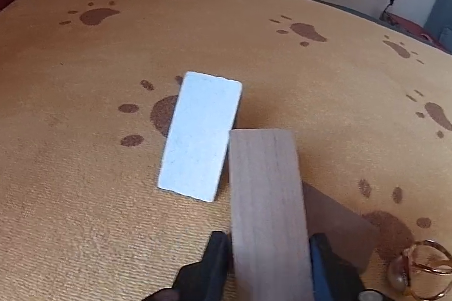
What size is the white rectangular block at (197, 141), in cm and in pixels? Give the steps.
Real span ≈ 5.8 cm
Endpoints: (184, 195), (214, 76)
Span in the image = √((214 - 184)² + (195 - 76)²) = 123 px
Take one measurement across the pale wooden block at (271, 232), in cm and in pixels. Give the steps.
Real span ≈ 2.9 cm
Endpoints: (232, 236), (306, 230)
Span in the image = √((306 - 232)² + (236 - 230)²) = 74 px
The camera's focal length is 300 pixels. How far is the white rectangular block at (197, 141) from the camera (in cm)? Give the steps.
Distance from the camera = focal length · real span / span in the image = 300 · 5.8 / 123 = 14.1 cm
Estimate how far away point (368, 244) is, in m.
0.134
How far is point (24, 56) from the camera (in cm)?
17.4
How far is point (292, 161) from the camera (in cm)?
12.9
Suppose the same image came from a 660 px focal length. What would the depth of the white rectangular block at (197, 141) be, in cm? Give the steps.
Distance from the camera = focal length · real span / span in the image = 660 · 5.8 / 123 = 31.1 cm
